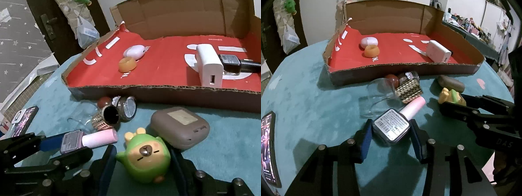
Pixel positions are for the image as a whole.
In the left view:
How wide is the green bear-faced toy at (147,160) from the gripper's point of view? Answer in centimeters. Roughly 3.8 centimeters.
